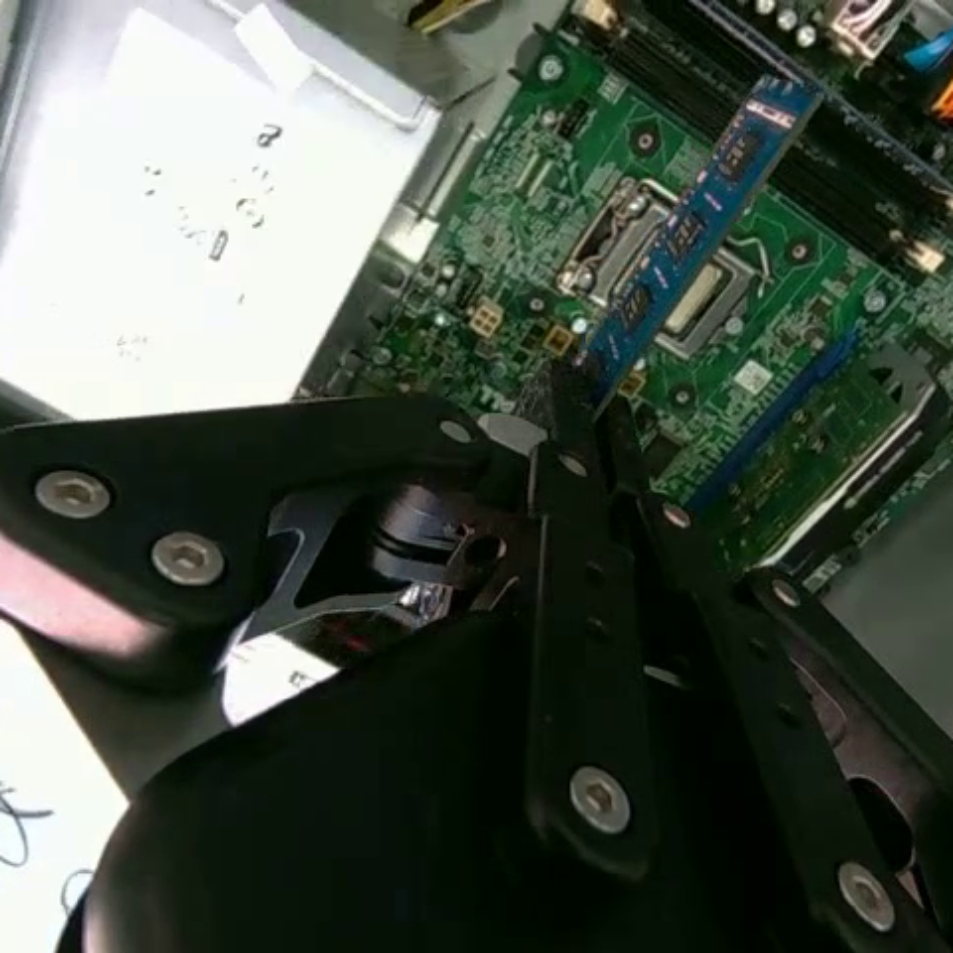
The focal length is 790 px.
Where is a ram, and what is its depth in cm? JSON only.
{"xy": [701, 221], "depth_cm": 15.1}
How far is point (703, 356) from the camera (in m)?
0.333
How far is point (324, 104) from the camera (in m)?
0.162
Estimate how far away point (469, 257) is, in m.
0.318
